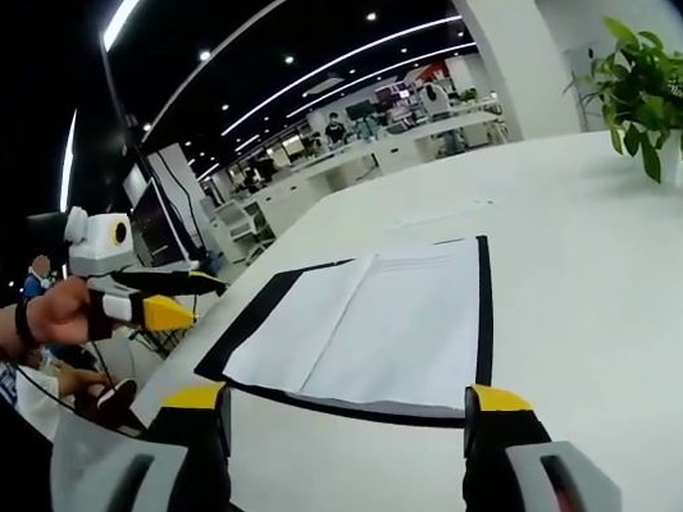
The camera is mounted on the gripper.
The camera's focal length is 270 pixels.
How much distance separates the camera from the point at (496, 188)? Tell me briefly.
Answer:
The camera is 21.7 inches from the point at (496, 188).
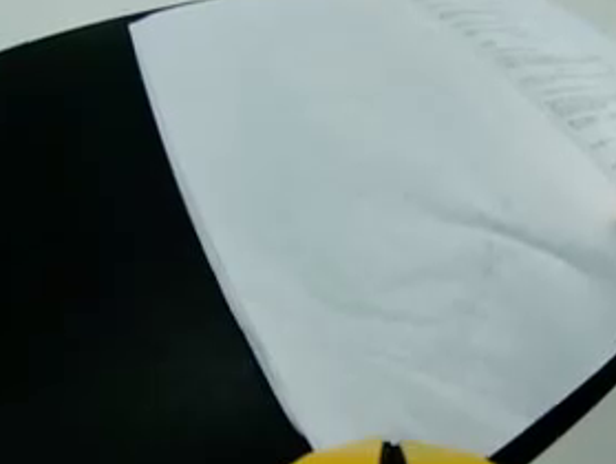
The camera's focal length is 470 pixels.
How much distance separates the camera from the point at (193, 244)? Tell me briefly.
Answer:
The camera is 6.5 inches from the point at (193, 244).
